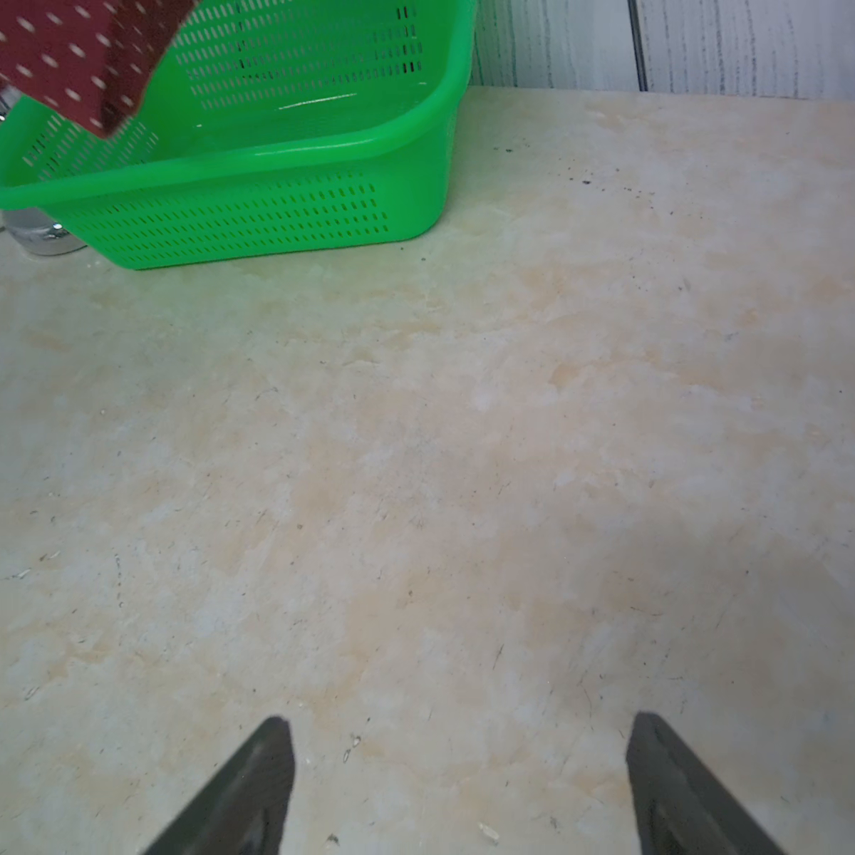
Q: Point to the basket.
A: <236, 215>
